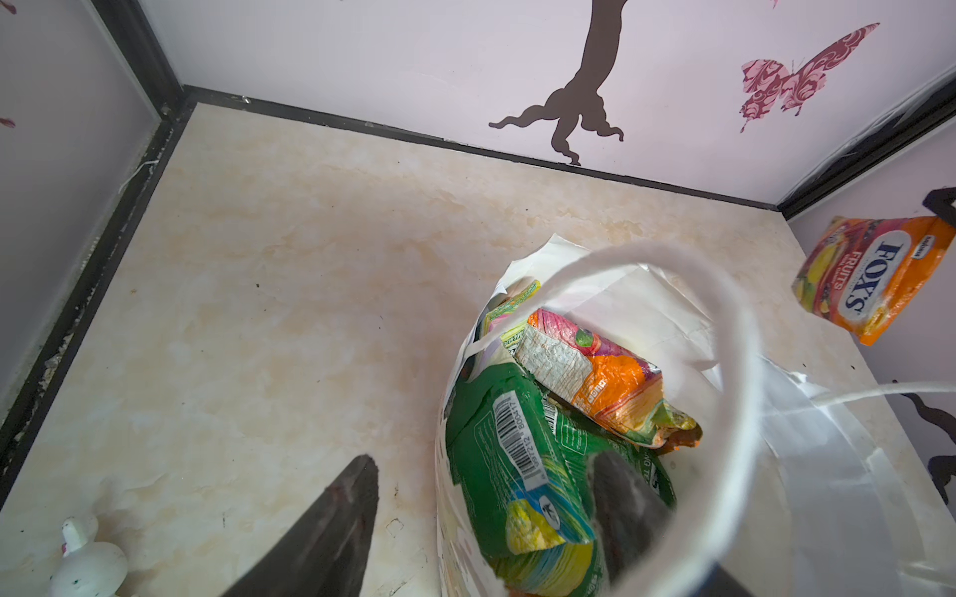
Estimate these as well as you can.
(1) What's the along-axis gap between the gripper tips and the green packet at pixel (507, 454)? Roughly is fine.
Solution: 4 centimeters
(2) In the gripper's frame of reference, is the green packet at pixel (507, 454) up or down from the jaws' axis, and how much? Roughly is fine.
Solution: down 4 centimeters
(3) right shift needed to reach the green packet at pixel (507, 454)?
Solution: yep
